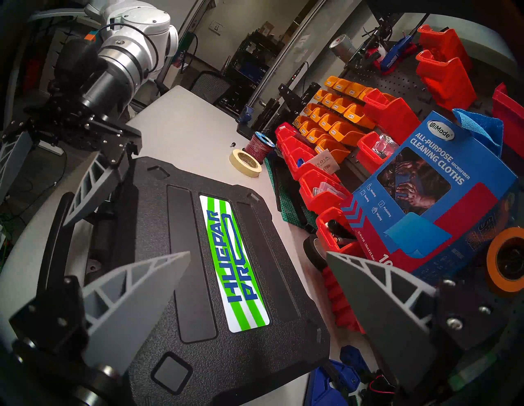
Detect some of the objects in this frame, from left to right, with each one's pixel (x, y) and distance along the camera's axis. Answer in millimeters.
- black office chair: [210, 86], 1621 mm
- beige masking tape roll: [243, 162], 665 mm
- yellow plastic bin: [317, 113], 838 mm
- red plastic bin: [318, 204], 483 mm
- yellow plastic bin: [327, 120], 747 mm
- yellow plastic bin: [331, 80], 822 mm
- yellow plastic bin: [339, 152], 657 mm
- yellow plastic bin: [340, 105], 718 mm
- yellow plastic bin: [345, 133], 686 mm
- yellow plastic bin: [353, 89], 680 mm
- yellow plastic bin: [354, 113], 647 mm
- red plastic bin: [370, 161], 409 mm
- red plastic bin: [395, 117], 433 mm
- blue microfiber cloth: [417, 236], 249 mm

